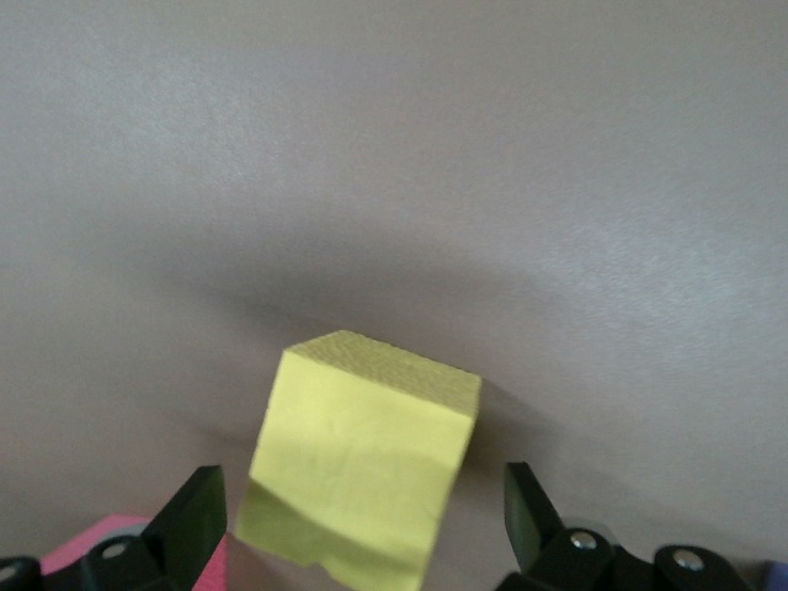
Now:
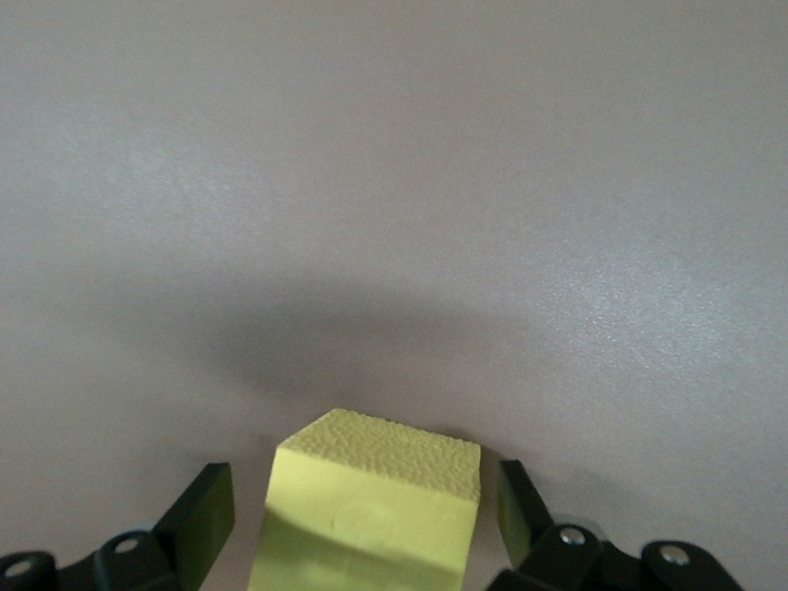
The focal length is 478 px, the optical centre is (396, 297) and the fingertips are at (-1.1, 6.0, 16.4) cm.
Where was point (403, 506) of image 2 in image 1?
[400, 415]
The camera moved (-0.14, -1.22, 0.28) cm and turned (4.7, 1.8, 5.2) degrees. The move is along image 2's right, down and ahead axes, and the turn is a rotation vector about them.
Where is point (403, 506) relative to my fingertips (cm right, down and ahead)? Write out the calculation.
Same point in image 1: (400, 415)
Lens distortion: small
With the camera's turn undone = (400, 415) rotated by (-4.7, -1.8, -5.2) degrees = (398, 457)
Disparity in y = 457 - 506 = -49 px
Pixels from centre = 457 - 297 = 160 px
Depth = (focal length * move down - pixels from centre * move ahead) / disparity = (478 * (-1.22) - 160 * 0.28) / (-49) = (-583.16 - 44.8) / (-49) = -627.96 / (-49) = 12.8 cm
Right of the camera = (x - centre x) * depth / focal length = (403 - 396) * 12.8 / 478 = 0.2 cm
Down from the camera = (y - centre y) * depth / focal length = (506 - 297) * 12.8 / 478 = 5.6 cm
From the fingertips = (right, down, depth) - fingertips = (0.2, 5.6, 12.8) - (-1.1, 6.0, 16.4) = (1.3, -0.4, -3.6) cm
Would closing now pinch that exact spot? maybe
